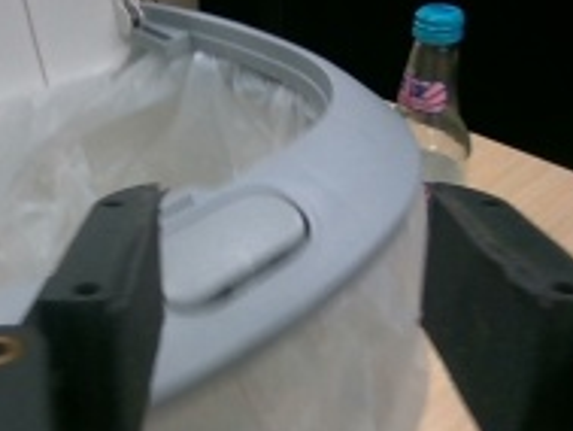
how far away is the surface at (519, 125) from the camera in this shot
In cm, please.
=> 115.3
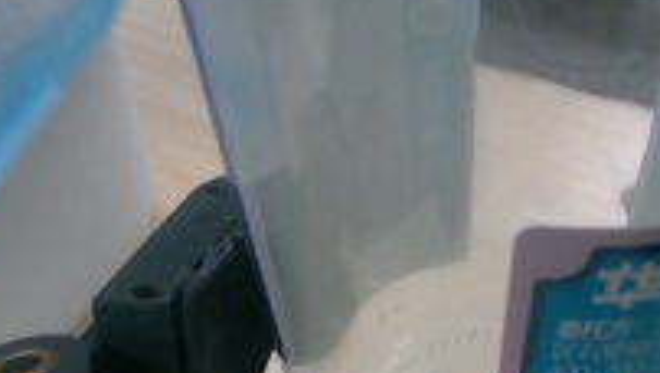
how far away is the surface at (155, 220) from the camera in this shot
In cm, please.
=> 30.9
